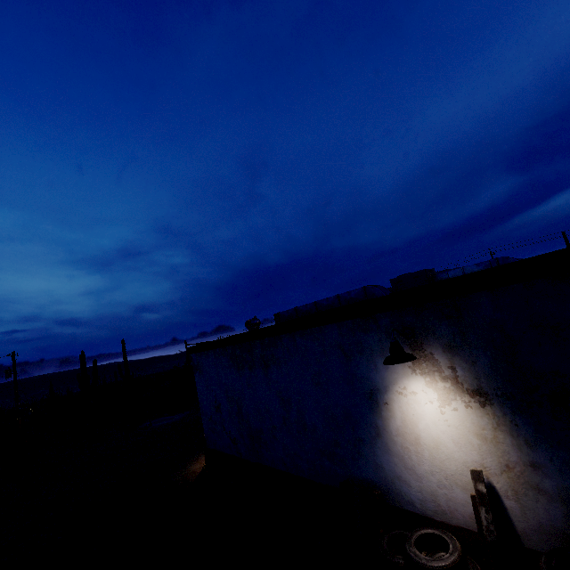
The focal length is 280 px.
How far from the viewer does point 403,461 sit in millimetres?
4613

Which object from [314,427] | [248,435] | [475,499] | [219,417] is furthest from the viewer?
[219,417]

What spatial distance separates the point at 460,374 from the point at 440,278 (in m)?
7.38

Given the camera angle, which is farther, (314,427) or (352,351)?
(314,427)

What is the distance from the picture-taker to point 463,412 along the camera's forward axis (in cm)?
394

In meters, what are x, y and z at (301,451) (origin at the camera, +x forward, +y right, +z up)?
(6.34, 0.37, -3.69)

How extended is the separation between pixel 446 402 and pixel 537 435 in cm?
98

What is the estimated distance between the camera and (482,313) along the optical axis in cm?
371

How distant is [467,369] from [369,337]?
1489mm

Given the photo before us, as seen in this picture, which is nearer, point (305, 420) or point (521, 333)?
point (521, 333)

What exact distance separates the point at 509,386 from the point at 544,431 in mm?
556

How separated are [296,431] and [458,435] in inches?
137

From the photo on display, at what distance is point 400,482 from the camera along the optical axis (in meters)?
4.68

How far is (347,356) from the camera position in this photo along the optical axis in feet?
17.3

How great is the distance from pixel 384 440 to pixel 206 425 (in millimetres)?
6827

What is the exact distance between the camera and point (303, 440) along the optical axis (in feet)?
20.6

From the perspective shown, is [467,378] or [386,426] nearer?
[467,378]

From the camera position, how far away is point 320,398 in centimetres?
584

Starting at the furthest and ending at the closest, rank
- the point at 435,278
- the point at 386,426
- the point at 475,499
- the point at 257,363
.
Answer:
1. the point at 435,278
2. the point at 257,363
3. the point at 386,426
4. the point at 475,499

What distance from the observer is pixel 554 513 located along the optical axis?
331 cm

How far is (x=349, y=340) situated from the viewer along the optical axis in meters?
5.23

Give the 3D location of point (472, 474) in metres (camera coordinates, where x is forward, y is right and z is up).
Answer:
(3.82, 2.52, -2.54)

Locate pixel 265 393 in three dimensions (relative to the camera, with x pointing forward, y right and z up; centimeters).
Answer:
(715, -48, -272)
